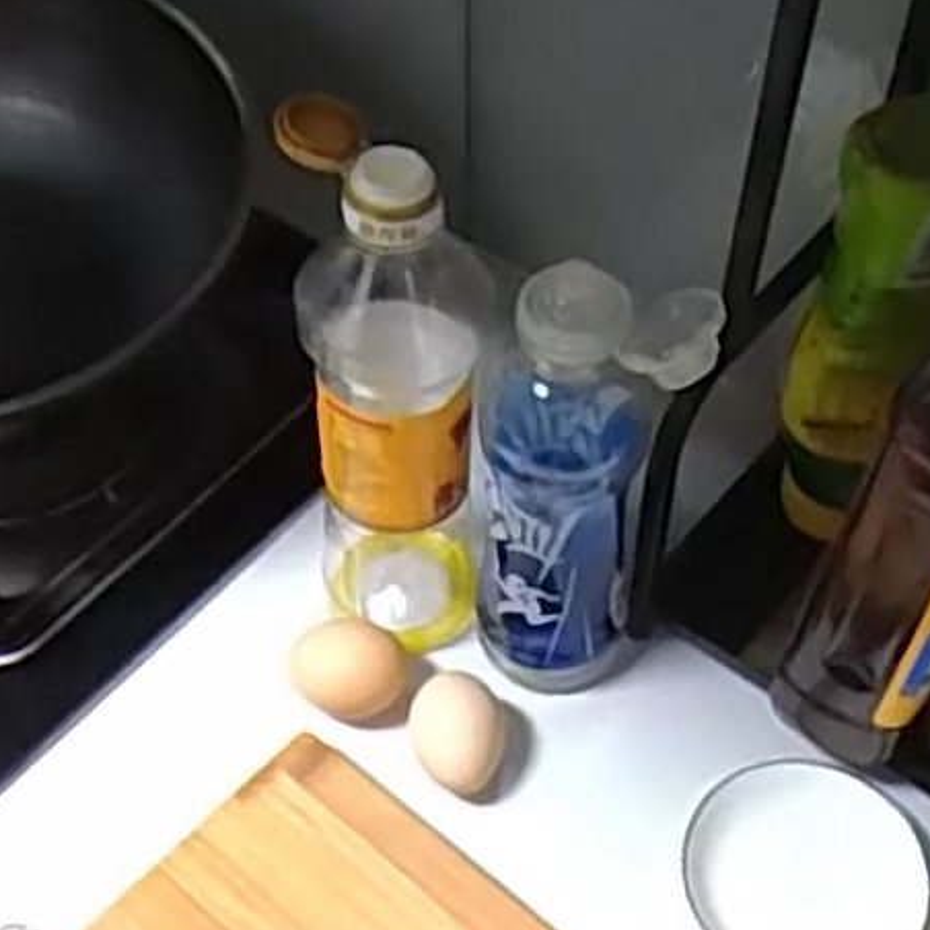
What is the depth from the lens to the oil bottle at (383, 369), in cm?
57.5
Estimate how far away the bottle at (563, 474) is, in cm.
57.9
